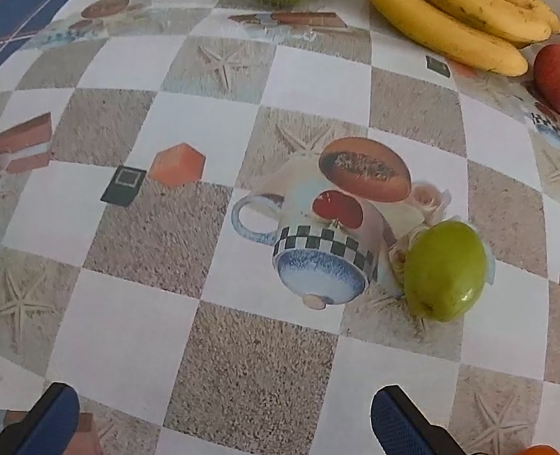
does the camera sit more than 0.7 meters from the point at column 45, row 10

no

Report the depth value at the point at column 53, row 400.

around 8 centimeters

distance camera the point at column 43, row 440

around 6 centimeters

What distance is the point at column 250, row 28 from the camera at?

around 24 centimeters

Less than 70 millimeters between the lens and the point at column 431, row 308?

no

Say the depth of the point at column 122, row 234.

around 17 centimeters

